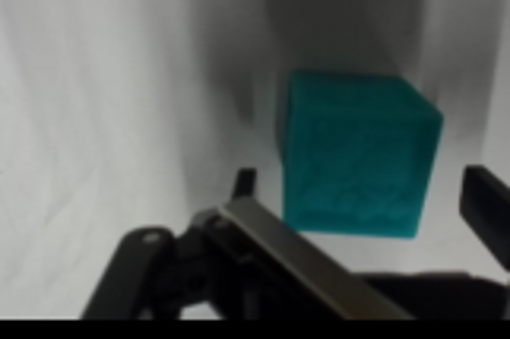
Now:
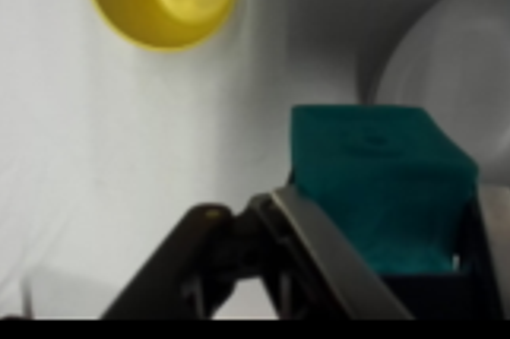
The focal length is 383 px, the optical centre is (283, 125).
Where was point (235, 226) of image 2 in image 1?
on the gripper
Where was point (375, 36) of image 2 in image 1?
out of view
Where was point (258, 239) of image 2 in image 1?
on the gripper
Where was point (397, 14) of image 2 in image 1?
out of view
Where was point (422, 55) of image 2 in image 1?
out of view
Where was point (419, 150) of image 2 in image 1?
on the gripper
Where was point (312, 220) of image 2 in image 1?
on the gripper
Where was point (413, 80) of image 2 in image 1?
out of view
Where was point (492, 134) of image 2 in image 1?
out of view
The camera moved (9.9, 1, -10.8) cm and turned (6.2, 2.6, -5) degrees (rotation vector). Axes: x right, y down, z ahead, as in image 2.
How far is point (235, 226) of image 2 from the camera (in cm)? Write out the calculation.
Same point in image 1: it moves with the camera, so can't triangulate
Estimated depth ≈ 10.8 cm
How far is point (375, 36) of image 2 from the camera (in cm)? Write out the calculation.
Same point in image 1: out of view, so can't triangulate
Estimated depth ≈ 28.5 cm
